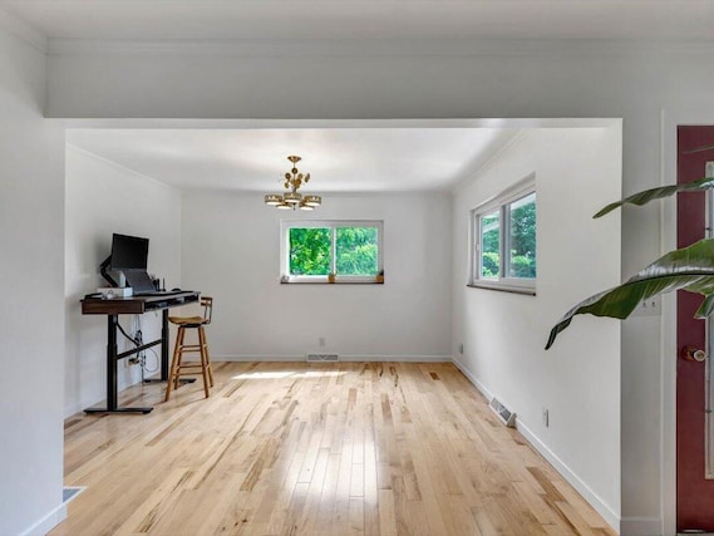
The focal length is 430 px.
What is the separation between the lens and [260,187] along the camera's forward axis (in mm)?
5380

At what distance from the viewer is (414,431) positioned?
11.2 feet

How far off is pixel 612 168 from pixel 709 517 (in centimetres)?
174

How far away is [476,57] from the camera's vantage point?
208 centimetres

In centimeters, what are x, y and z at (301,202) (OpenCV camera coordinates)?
(-52, -61, 401)

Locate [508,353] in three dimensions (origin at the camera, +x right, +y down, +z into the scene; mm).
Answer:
(1281, 723, 3705)

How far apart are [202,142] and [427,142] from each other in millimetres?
1800

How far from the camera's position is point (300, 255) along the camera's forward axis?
603 cm

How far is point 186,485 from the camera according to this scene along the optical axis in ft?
8.27

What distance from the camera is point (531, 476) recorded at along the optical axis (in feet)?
8.81

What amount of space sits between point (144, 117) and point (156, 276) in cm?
350

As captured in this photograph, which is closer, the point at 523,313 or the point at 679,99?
the point at 679,99

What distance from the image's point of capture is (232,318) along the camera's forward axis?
19.2 feet

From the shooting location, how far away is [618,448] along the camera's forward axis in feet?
6.92

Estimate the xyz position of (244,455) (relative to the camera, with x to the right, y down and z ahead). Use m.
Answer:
(-0.78, 1.28, 2.94)

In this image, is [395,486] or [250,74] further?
[395,486]

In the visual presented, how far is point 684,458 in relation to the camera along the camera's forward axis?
83.9 inches

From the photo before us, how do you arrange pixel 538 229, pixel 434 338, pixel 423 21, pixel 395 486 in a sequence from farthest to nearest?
pixel 434 338
pixel 538 229
pixel 395 486
pixel 423 21

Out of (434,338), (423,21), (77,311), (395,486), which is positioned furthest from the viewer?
(434,338)

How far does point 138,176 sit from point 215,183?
854 mm

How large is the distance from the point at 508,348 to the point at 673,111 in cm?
215

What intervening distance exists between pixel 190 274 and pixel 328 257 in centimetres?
191

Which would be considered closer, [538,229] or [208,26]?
[208,26]
